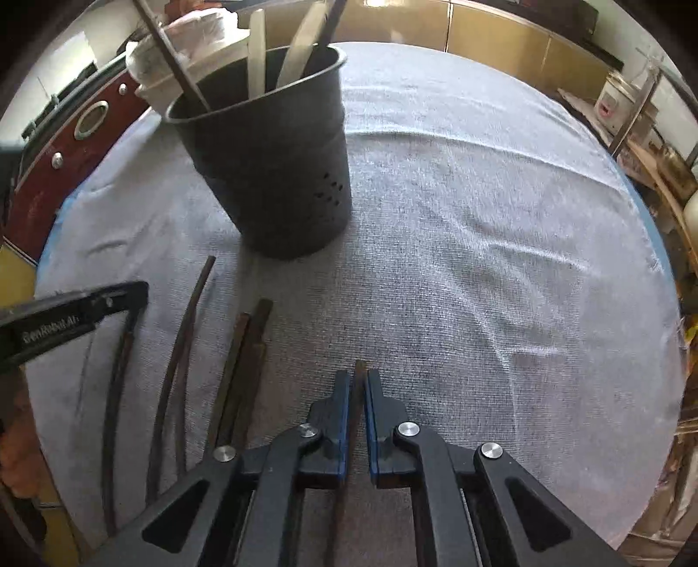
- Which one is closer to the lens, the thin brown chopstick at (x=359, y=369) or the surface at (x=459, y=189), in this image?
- the thin brown chopstick at (x=359, y=369)
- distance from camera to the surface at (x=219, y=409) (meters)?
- approximately 0.125 m
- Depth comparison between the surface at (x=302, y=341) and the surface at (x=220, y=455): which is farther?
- the surface at (x=302, y=341)
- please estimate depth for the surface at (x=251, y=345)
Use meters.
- approximately 0.137 m
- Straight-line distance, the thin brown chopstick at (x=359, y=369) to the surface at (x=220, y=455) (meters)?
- approximately 0.081 m
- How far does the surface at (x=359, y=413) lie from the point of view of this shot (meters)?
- approximately 0.124 m
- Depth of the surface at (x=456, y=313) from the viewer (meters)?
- approximately 0.138 m
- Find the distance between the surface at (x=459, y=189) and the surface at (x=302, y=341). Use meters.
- approximately 0.148 m
